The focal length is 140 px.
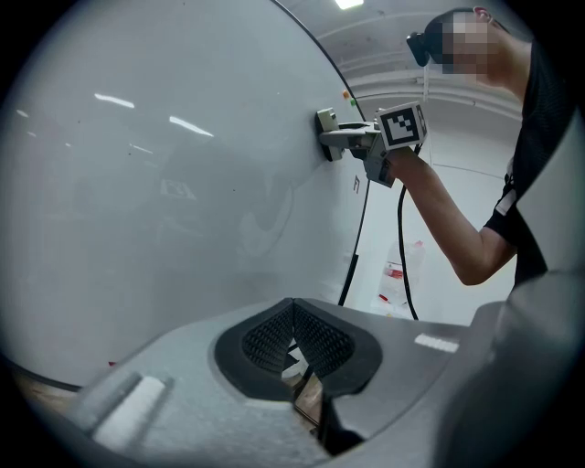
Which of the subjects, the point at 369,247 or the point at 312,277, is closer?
the point at 312,277

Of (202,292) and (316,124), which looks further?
(316,124)

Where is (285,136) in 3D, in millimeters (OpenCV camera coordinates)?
(-14, -165, 209)

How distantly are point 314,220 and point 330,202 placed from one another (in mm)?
78

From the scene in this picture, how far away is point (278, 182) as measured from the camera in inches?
8.49

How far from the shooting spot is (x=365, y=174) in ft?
1.711

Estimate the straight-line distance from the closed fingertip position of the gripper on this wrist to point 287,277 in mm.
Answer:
165

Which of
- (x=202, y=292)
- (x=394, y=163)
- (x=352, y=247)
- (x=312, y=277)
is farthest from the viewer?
(x=352, y=247)

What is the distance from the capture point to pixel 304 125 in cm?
23.5

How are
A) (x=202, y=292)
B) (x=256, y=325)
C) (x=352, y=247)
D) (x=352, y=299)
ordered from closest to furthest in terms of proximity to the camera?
(x=256, y=325) → (x=202, y=292) → (x=352, y=247) → (x=352, y=299)

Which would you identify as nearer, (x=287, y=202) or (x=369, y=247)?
(x=287, y=202)

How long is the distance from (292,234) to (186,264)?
0.580 ft

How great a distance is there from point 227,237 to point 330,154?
27.5 cm

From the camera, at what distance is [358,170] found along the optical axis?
0.463 metres

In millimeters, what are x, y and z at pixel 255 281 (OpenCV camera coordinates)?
(-62, 79, 214)

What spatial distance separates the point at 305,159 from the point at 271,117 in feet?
0.332

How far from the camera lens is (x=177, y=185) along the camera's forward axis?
0.392 ft

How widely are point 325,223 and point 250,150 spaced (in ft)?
0.784

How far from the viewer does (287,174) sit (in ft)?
0.742

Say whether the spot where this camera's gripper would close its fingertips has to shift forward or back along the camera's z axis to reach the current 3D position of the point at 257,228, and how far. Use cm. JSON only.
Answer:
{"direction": "forward", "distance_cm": 9.2}

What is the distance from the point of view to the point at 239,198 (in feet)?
0.572

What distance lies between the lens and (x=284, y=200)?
0.762 feet

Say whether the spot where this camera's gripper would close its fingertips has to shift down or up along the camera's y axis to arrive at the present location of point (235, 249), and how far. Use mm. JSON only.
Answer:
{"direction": "up", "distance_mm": 29}

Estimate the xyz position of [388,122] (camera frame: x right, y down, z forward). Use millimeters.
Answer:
(146, -169, 153)

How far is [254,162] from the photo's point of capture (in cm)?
18.0

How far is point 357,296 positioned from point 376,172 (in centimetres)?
121.4

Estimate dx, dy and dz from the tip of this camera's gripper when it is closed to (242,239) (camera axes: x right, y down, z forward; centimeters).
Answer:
(-8.0, -4.3, 7.8)
